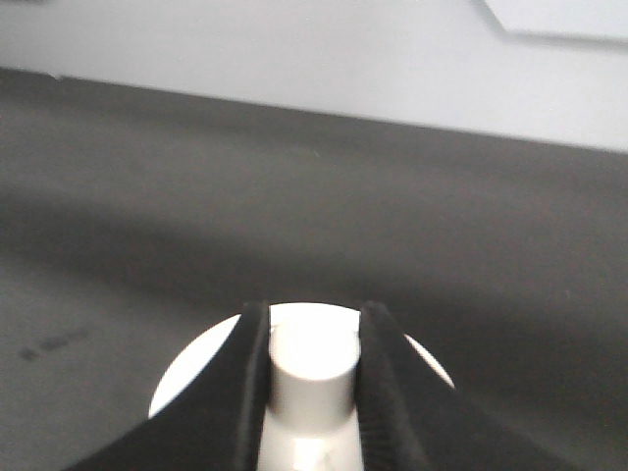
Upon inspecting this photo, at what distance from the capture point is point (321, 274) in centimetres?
36.7

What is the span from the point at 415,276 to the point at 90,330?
0.227 meters

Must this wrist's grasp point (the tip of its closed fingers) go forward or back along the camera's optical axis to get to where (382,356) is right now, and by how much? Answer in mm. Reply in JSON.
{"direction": "back", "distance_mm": 28}

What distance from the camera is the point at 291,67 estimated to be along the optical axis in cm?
70.0

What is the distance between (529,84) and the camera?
60.0 centimetres

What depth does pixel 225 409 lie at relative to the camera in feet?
0.240

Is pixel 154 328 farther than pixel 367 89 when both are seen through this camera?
No

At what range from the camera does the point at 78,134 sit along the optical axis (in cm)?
60.9

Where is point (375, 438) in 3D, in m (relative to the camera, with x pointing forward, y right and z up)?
(0.098, 0.012, -0.043)

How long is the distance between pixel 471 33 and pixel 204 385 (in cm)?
60.8

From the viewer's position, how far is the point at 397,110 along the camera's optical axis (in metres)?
0.677

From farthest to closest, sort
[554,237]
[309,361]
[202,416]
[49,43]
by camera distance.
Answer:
[49,43] > [554,237] > [309,361] > [202,416]

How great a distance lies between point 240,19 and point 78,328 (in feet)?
1.710

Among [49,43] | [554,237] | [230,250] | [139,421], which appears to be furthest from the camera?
[49,43]

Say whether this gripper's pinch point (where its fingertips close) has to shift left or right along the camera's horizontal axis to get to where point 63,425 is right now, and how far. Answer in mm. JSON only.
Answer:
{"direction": "left", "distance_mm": 129}

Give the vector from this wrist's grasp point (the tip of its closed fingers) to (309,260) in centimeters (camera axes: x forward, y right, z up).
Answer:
(26.1, -0.6, -0.1)

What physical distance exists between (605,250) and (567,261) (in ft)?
0.139

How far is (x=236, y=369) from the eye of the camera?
0.085 metres

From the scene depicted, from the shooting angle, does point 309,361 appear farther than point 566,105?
No

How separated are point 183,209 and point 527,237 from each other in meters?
0.307

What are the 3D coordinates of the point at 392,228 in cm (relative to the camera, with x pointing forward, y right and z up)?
(42.8, 6.8, -0.6)

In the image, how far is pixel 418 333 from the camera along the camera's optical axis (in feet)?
1.034

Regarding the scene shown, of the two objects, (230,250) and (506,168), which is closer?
(230,250)

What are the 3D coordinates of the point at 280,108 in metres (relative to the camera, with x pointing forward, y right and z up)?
(0.723, -0.054, 0.169)

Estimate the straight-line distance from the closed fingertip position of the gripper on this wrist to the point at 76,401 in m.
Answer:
0.202

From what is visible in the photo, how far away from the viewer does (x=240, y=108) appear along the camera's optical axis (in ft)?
2.354

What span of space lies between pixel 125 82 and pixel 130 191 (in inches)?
16.64
